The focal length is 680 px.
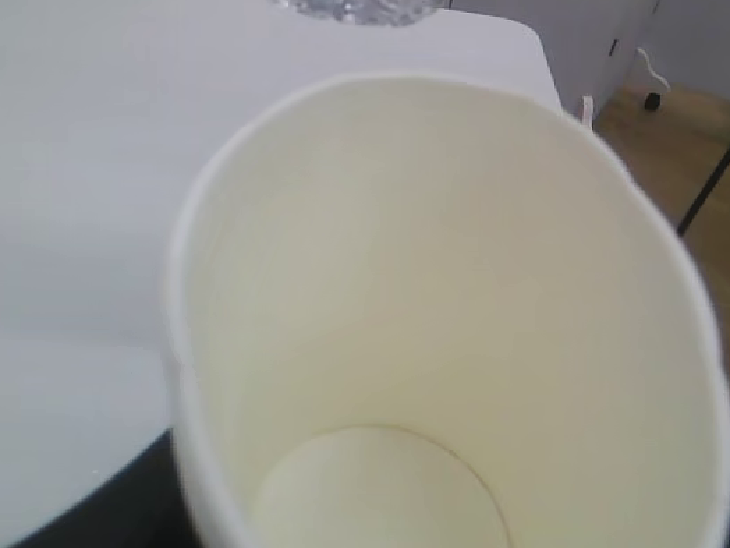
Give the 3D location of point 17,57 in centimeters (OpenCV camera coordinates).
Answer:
(-18.8, -11.7, 37.5)

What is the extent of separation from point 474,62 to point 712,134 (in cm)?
168.3

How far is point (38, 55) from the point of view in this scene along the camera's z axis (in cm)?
38.0

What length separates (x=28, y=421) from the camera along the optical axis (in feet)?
0.694

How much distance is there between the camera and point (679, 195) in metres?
1.619

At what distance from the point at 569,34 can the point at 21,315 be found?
1.445m

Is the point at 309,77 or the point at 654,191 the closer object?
the point at 309,77

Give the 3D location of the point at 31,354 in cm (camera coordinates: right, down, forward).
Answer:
(-11.0, 2.7, 23.0)

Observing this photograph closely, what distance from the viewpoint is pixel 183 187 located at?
0.310 metres

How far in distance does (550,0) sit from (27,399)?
4.659 ft

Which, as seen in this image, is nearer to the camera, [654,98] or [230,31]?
[230,31]

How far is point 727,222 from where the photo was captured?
5.370 ft

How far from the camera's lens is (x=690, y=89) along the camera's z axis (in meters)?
1.950

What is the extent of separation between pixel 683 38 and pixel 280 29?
5.781ft

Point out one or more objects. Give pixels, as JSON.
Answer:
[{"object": "cup", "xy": [461, 354]}]

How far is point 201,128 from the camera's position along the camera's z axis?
1.144ft

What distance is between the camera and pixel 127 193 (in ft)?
0.990

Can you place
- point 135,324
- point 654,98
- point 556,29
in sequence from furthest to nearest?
1. point 654,98
2. point 556,29
3. point 135,324
